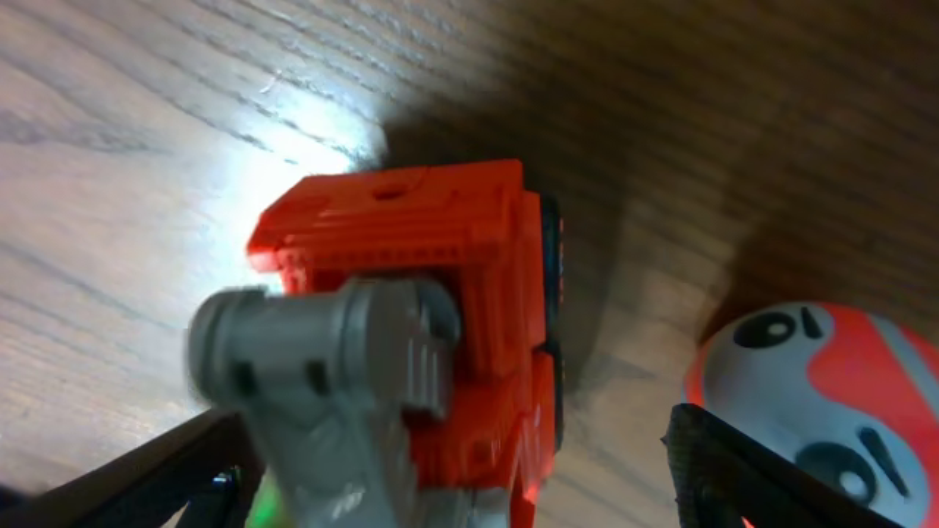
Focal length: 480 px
<question>If you want to line up with the red-and-white rounded toy located at (822, 404), is it a left or a right move?
[1] left
[2] right</question>
<answer>2</answer>
<question>Camera distance of the red-and-white rounded toy located at (822, 404)?
[1] 2 in
[2] 5 in
[3] 4 in</question>
<answer>3</answer>
